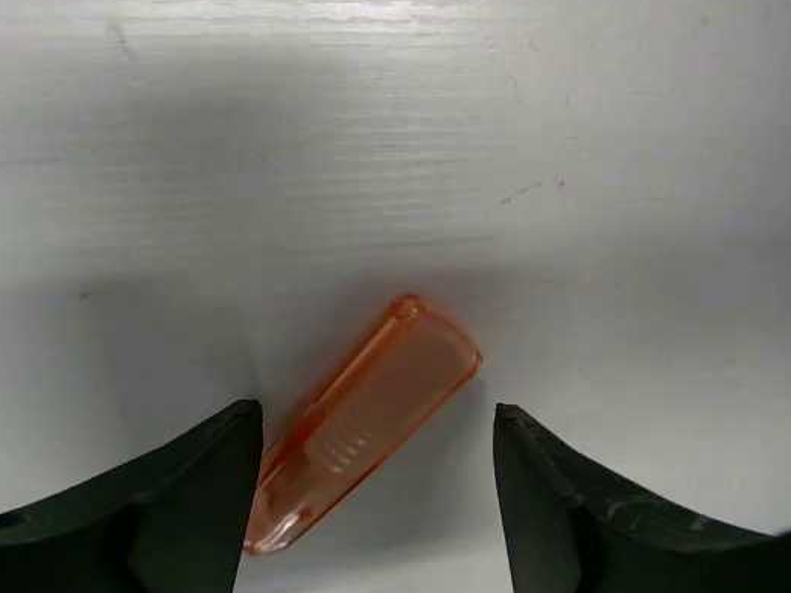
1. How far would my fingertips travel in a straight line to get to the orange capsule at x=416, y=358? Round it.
2 cm
